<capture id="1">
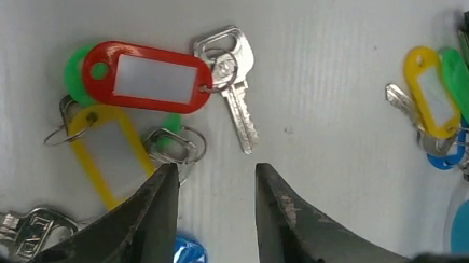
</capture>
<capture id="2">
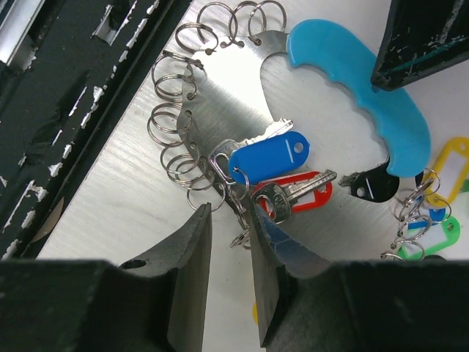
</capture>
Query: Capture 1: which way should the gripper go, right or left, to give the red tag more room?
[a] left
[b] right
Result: b
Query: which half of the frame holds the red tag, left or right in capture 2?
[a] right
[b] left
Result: a
